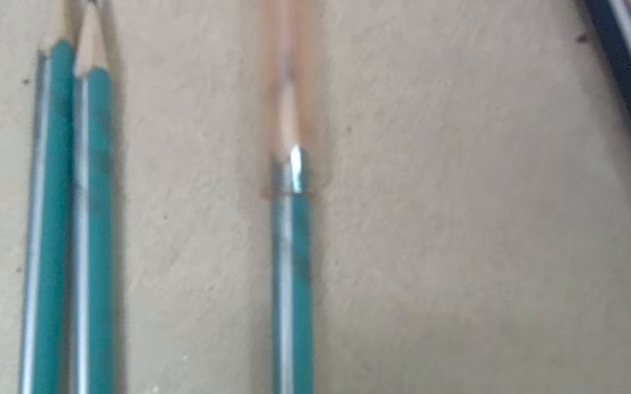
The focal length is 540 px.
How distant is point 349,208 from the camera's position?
0.347ft

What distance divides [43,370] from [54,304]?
0.037 ft

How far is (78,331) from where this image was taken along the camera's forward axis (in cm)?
10.0

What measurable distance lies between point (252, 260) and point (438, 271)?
36mm

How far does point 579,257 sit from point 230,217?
0.221 ft

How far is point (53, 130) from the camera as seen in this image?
0.103 metres

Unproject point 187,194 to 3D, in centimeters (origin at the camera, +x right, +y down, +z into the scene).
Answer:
(-2.5, 0.0, 10.6)

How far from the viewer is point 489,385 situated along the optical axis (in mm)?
103

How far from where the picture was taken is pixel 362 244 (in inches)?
4.14

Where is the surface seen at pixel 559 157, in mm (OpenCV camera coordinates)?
(47, -7, 107)

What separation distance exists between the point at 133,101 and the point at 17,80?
0.025 m

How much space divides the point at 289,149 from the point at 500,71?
0.146 feet

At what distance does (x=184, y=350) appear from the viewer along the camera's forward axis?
0.337 feet

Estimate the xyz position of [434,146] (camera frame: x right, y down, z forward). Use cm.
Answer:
(2.3, -0.9, 10.7)

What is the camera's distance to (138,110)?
4.24 inches

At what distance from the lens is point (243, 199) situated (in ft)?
0.347

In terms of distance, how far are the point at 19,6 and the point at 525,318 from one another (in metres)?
0.117

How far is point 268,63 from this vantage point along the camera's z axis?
0.109m
